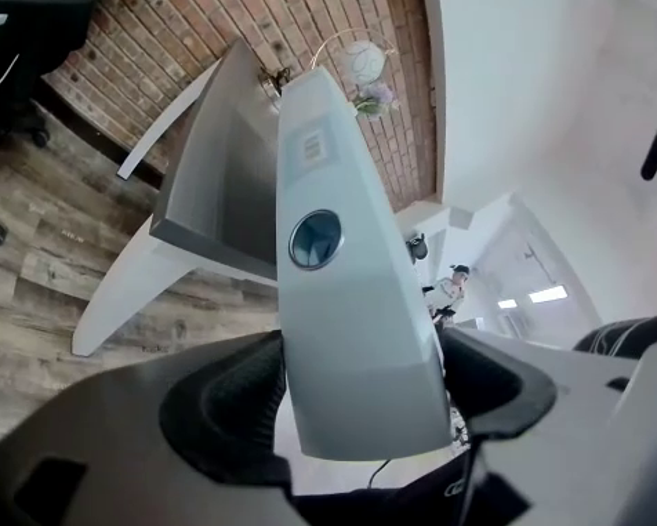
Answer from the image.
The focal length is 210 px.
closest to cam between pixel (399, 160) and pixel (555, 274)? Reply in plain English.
It's pixel (399, 160).
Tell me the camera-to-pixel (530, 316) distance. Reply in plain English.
Depth: 370.8 cm.
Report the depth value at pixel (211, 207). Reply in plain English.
Maybe 16.2 cm.
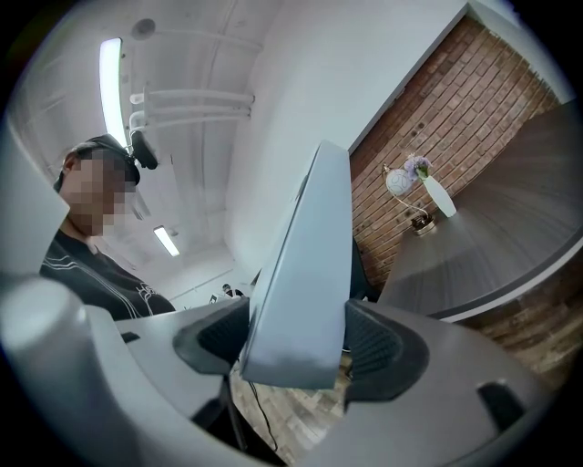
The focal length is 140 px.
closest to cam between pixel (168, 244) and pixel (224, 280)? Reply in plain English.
It's pixel (168, 244).
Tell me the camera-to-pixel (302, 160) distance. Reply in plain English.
Depth: 113.9 cm.
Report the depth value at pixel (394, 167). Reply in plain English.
Maybe 75.9 cm.
